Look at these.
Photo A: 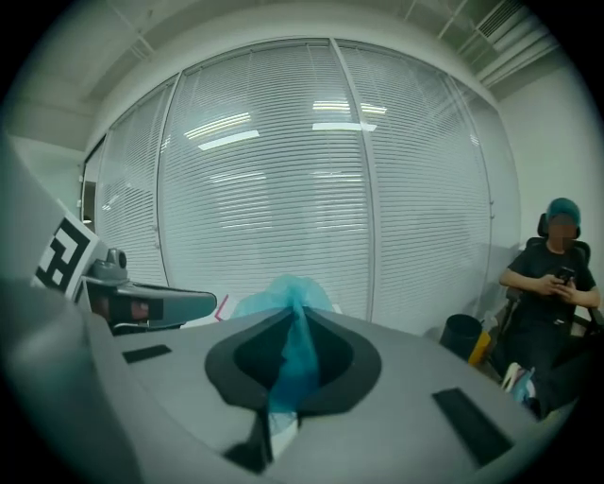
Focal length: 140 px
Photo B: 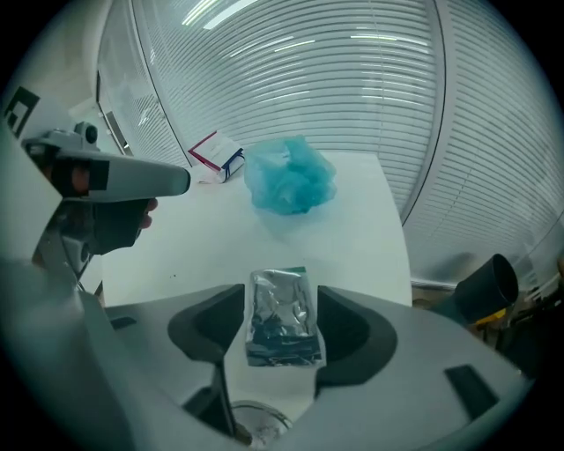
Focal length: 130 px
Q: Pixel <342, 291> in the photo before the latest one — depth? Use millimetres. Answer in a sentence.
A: In camera coordinates, pixel <342, 291> in the photo before the latest one has a depth of 607 mm.
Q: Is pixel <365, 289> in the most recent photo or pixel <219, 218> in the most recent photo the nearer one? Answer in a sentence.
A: Between pixel <365, 289> in the most recent photo and pixel <219, 218> in the most recent photo, the lens is nearest to pixel <365, 289> in the most recent photo.
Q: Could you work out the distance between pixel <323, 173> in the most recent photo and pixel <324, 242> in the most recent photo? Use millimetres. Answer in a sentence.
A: The vector from pixel <323, 173> in the most recent photo to pixel <324, 242> in the most recent photo has a length of 103 mm.
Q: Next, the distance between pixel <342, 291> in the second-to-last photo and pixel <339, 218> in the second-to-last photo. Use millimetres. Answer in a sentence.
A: The actual distance between pixel <342, 291> in the second-to-last photo and pixel <339, 218> in the second-to-last photo is close to 328 mm.
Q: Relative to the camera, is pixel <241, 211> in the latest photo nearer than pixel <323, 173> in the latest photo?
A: No.
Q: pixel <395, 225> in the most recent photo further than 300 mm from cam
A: No.
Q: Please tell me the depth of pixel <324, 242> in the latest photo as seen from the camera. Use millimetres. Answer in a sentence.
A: Pixel <324, 242> in the latest photo is at a depth of 150 mm.
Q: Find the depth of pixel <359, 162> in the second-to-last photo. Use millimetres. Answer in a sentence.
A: The depth of pixel <359, 162> in the second-to-last photo is 534 mm.
